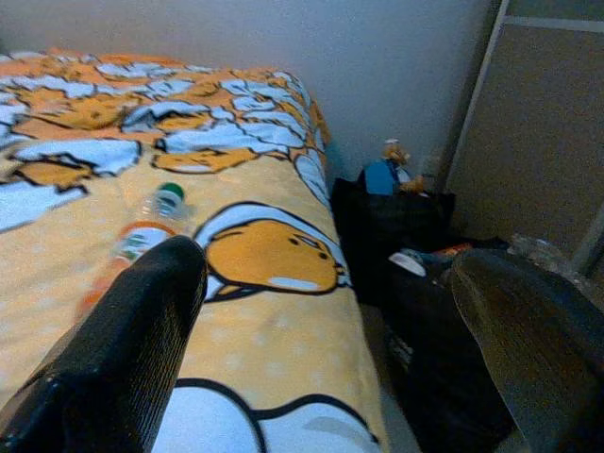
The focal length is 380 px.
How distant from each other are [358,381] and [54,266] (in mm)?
266

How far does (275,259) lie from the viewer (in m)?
0.358

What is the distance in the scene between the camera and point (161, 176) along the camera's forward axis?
1.542ft

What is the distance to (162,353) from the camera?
73 mm

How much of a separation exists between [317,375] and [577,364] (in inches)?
9.08

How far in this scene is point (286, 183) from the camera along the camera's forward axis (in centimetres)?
50.4

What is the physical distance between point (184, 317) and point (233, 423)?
6.81 inches

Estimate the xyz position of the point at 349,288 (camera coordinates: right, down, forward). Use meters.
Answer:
(0.054, 0.071, 0.423)

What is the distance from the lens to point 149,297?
0.070 metres

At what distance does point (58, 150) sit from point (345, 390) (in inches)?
18.27

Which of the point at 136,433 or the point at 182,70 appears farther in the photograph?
the point at 182,70

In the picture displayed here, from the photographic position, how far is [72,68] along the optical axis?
1025 mm

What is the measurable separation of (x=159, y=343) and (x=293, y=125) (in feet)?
2.332

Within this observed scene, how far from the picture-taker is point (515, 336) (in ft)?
0.259

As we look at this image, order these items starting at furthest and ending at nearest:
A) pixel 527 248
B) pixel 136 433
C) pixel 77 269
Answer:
pixel 527 248 → pixel 77 269 → pixel 136 433

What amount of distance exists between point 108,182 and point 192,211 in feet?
0.425

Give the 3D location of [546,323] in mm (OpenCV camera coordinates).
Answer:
(45, 18, 70)

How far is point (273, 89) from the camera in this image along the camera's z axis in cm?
94.7

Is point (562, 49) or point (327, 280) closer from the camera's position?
point (327, 280)

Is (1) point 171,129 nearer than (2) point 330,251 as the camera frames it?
No

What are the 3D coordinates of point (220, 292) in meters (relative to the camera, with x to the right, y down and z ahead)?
(-0.064, 0.055, 0.310)

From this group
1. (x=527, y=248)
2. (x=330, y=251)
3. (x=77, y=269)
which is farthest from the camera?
(x=527, y=248)

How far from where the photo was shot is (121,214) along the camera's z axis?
1.277 ft
